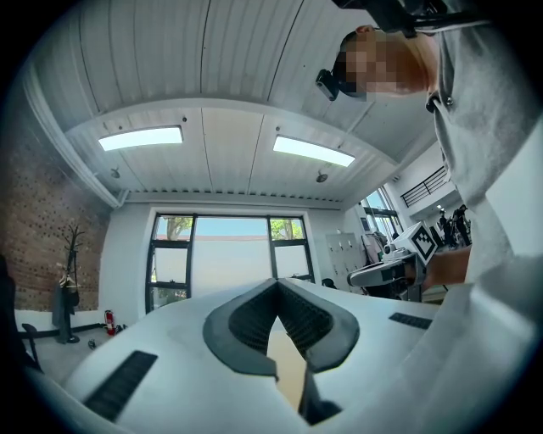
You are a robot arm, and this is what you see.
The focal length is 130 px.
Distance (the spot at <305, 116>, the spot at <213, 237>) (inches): 106.6
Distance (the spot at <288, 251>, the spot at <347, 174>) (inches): 84.5
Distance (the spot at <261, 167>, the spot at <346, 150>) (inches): 57.7
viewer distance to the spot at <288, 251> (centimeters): 292.3
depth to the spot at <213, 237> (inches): 103.4
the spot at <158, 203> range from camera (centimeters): 217.2
